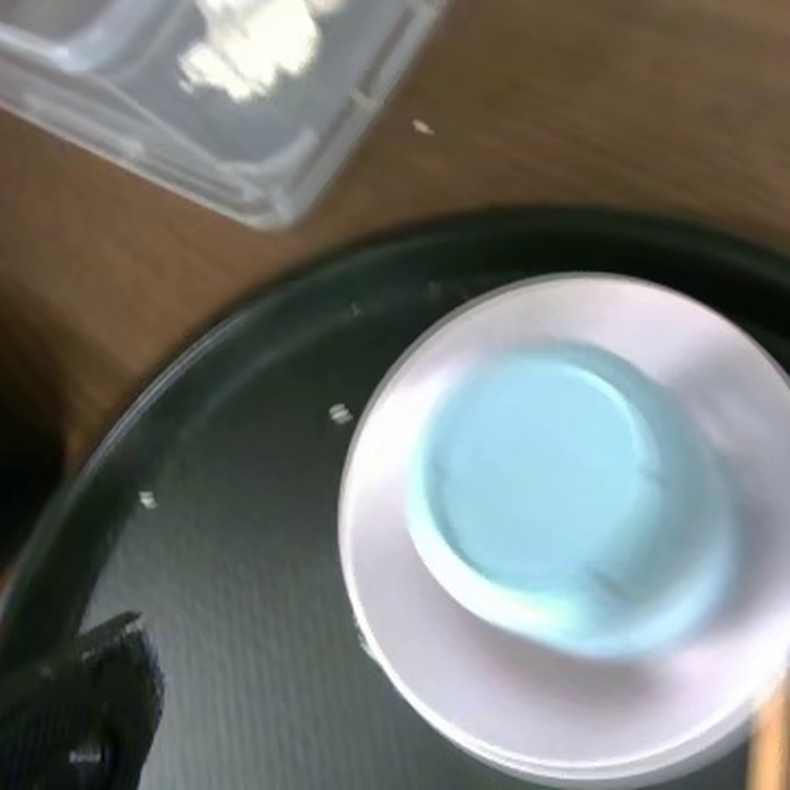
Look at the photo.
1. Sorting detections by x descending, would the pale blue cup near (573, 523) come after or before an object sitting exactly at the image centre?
Before.
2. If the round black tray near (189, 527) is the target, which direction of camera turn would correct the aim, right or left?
Left.
